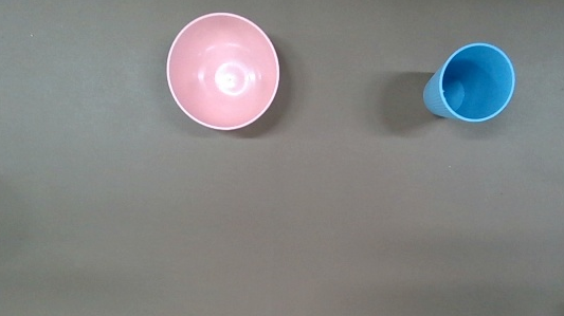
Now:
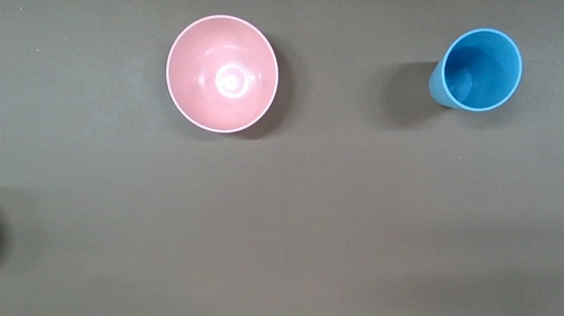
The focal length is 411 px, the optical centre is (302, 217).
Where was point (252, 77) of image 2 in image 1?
[252, 76]
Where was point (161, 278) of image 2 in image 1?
[148, 273]
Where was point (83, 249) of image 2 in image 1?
[68, 241]
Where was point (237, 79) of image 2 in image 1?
[237, 78]
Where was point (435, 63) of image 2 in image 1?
[431, 74]
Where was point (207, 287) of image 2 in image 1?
[196, 284]
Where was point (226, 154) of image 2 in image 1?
[222, 152]
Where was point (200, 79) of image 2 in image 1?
[200, 75]
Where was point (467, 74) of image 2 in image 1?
[460, 86]
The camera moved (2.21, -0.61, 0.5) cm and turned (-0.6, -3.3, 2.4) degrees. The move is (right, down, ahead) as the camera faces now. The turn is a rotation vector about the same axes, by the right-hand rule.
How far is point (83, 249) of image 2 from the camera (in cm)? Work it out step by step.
In image 1: (68, 241)
Lens distortion: small
Without the rotation = (68, 241) rotated by (0.6, 3.3, -2.4) degrees = (100, 245)
Shift in x = 100 − 83 = 17 px
Pixels from centre = 100 − 302 = -202 px
Depth = (focal length × move right − pixels from centre × move ahead) / shift = (411 × 2.21 − (-202) × 0.5) / 17 = (908.31 − (-101)) / 17 = 1009.31 / 17 = 59.4 cm
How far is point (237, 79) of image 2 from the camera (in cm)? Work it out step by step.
In image 1: (237, 78)
Lens distortion: small
Without the rotation = (237, 78) rotated by (0.6, 3.3, -2.4) degrees = (255, 77)
Shift in x = 255 − 237 = 18 px
Pixels from centre = 255 − 302 = -47 px
Depth = (focal length × move right − pixels from centre × move ahead) / shift = (411 × 2.21 − (-47) × 0.5) / 18 = (908.31 − (-23.5)) / 18 = 931.81 / 18 = 51.8 cm
